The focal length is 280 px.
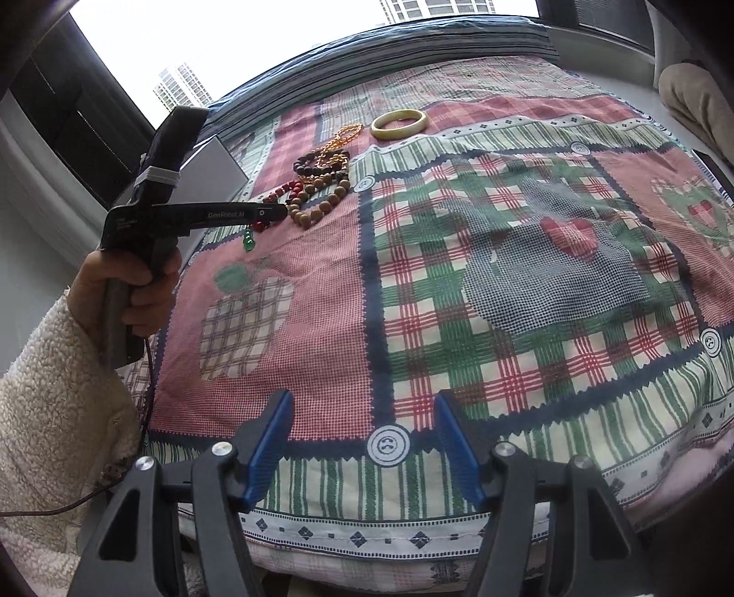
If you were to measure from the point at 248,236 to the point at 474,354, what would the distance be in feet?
0.84

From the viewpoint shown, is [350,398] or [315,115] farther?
[315,115]

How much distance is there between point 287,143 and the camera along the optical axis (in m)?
0.41

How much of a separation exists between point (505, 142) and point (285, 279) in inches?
10.36

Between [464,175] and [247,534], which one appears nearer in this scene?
[247,534]

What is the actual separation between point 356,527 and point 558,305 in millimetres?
166

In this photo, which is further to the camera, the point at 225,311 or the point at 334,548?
the point at 225,311

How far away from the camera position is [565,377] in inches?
4.71

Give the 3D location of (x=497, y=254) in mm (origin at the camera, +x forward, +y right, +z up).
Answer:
(172, 91, 43)

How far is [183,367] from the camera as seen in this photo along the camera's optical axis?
0.744ft

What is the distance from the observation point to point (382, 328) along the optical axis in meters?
0.17

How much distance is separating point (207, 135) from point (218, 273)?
1.760 feet

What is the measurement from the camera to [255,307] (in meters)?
0.23

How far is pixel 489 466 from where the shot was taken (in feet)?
0.22

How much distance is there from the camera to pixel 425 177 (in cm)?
23.1

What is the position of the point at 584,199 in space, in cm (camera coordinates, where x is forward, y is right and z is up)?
(16.1, 18.0, 9.5)

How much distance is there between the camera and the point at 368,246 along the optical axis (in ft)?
0.69
